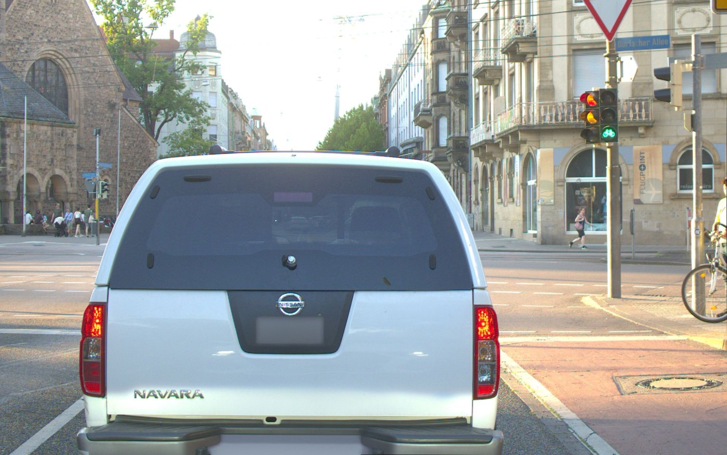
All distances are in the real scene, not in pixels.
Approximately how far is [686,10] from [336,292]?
46.4 metres

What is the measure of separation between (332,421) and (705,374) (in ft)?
22.4

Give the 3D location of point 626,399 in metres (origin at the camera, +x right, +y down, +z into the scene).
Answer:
(2.08, 1.38, 10.20)

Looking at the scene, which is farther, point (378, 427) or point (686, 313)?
point (686, 313)

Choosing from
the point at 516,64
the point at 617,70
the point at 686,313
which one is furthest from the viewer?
the point at 516,64

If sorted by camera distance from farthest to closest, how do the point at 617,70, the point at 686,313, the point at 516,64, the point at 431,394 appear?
the point at 516,64
the point at 617,70
the point at 686,313
the point at 431,394

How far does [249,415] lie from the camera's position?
17.2 ft

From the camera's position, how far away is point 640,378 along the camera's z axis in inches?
439

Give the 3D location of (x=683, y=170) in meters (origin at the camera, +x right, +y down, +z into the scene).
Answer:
(12.26, -2.00, 49.31)

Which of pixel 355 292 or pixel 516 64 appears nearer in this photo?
pixel 355 292

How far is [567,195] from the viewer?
168 ft

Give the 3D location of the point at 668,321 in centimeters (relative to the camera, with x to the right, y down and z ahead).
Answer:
(385, 122, 1625)

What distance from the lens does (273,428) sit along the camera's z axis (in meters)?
5.33

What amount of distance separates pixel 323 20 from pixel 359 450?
106 feet

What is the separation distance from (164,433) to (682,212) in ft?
151

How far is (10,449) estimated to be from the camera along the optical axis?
795cm

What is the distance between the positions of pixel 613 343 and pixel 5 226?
63.8m

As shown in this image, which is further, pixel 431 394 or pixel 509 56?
pixel 509 56

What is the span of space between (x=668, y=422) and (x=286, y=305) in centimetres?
468

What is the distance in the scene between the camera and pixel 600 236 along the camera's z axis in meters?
50.6

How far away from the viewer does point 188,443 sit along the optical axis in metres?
5.18

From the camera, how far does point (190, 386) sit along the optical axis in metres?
5.26

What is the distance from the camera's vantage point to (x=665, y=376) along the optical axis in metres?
11.2
